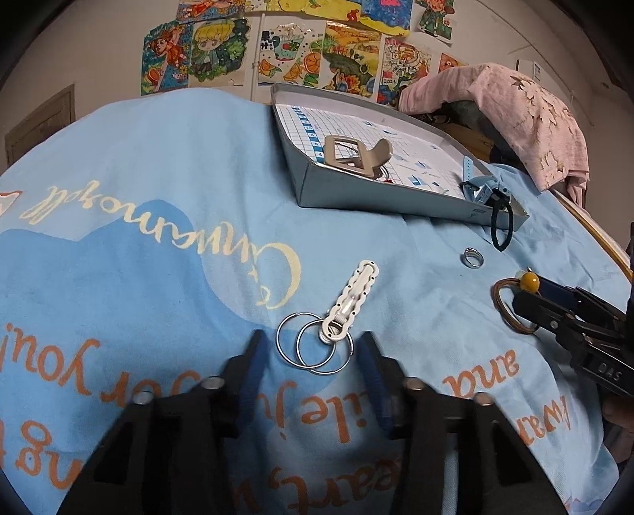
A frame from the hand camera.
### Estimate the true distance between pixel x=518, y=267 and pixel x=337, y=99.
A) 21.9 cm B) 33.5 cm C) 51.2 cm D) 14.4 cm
B)

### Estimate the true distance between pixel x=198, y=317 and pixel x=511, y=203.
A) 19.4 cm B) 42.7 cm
B)

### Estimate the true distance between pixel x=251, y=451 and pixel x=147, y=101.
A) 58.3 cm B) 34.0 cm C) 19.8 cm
B)

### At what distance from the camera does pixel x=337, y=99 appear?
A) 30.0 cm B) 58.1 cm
A)

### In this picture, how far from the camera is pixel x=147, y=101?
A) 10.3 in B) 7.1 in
B)

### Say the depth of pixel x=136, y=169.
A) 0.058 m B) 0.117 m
B)

